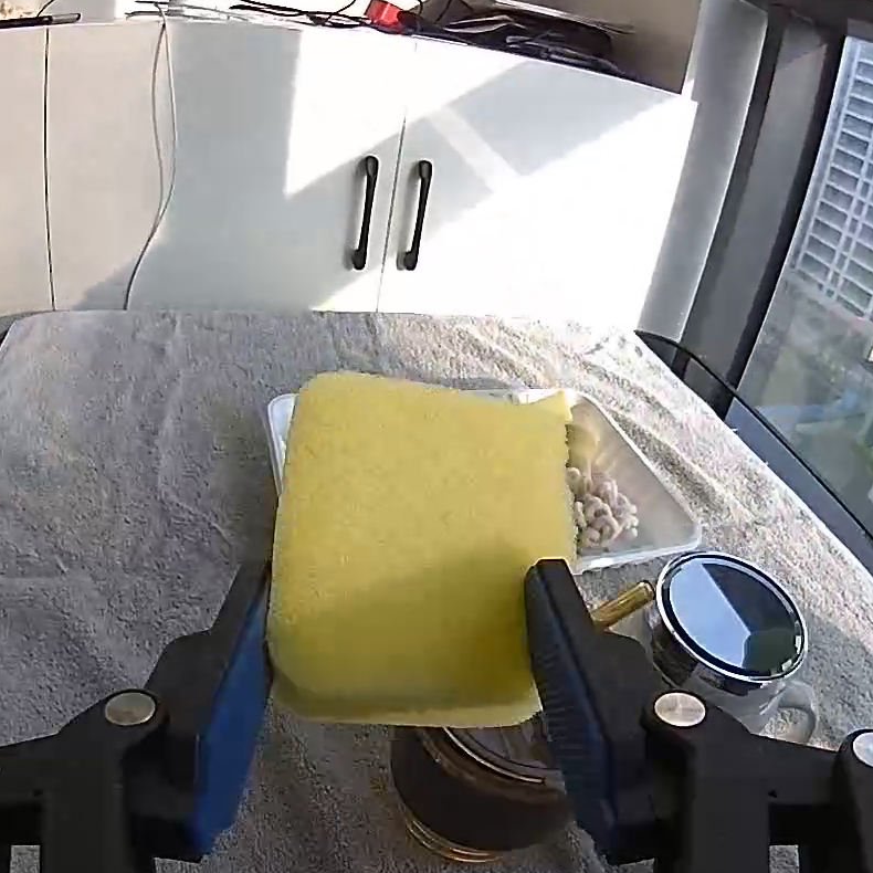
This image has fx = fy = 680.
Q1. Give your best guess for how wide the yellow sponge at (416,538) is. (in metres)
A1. It measures about 0.048 m.

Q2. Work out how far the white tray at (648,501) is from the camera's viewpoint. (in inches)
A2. 18.8 in.

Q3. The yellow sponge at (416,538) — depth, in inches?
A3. The camera is 4.7 in from the yellow sponge at (416,538).

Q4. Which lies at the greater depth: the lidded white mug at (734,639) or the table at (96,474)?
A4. The table lies farther out.

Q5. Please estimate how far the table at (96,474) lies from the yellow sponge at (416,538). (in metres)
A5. About 0.383 m, straight-line.

